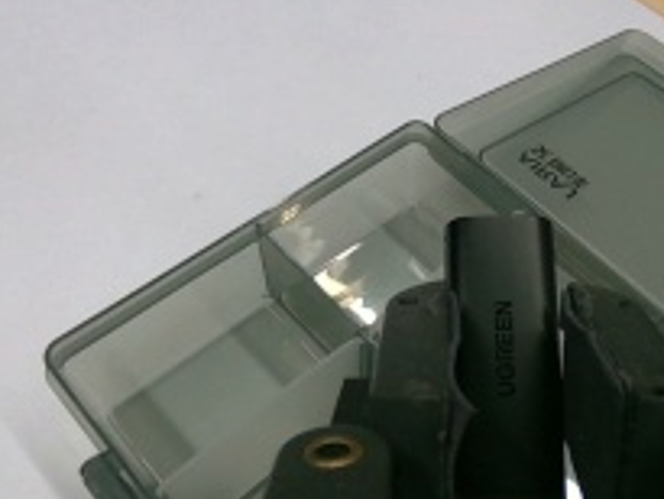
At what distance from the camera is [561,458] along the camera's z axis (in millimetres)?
82

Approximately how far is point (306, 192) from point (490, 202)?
0.197ft

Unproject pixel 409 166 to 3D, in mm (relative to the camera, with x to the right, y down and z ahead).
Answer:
(26, -27, 235)

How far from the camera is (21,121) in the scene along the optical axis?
0.290m

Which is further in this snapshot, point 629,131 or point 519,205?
point 629,131

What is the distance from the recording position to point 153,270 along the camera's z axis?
24.9 cm

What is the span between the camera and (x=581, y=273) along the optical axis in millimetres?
204

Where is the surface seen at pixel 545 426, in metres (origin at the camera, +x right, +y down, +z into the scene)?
(0.026, 0.022, 0.082)

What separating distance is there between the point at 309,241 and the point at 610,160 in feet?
0.399

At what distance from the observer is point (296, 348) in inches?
8.93

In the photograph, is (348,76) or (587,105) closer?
(587,105)

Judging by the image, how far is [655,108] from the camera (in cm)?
27.8

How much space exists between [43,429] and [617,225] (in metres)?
0.198

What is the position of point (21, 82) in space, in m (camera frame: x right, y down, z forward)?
(-0.119, -0.064, 0.302)

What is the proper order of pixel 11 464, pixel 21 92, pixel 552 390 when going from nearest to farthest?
pixel 552 390, pixel 11 464, pixel 21 92

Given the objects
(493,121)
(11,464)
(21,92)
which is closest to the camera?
(11,464)

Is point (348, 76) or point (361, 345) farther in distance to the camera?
point (348, 76)

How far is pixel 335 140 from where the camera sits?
0.924 ft

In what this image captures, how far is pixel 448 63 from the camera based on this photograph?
30.8 cm

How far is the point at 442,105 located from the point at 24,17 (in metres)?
0.179

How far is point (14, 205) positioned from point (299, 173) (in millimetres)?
98

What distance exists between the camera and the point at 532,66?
0.306m

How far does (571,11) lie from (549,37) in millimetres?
25
